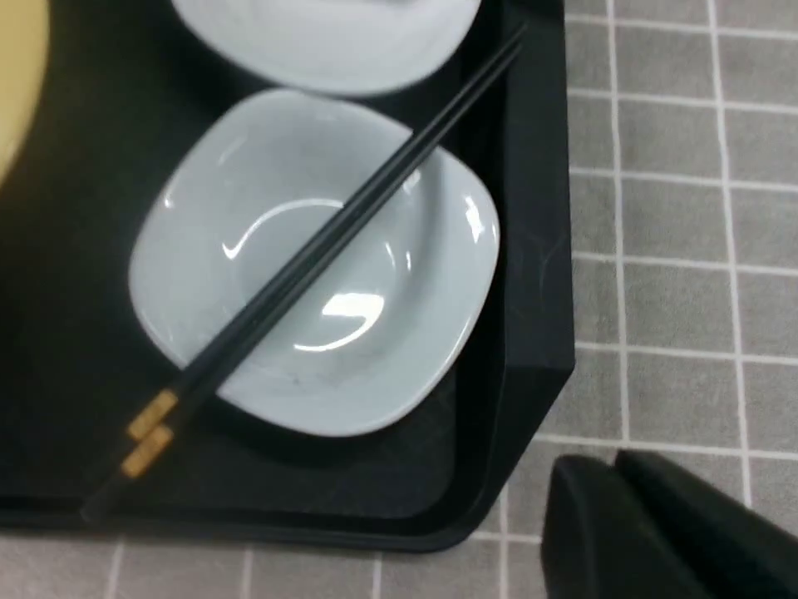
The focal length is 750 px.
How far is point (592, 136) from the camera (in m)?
0.322
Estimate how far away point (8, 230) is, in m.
0.301
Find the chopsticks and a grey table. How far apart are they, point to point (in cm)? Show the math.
Chopsticks: pixel (319, 249), depth ≈ 27.1 cm
Grey table: pixel (701, 291), depth ≈ 30.6 cm
Gap across the image ≈ 15.5 cm
Depth gap = 30.6 - 27.1 = 3.5 cm
Distance = √(gap across the image² + depth gap²) = √(15.5² + 3.5²) = 15.9 cm
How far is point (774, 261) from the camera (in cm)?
30.9
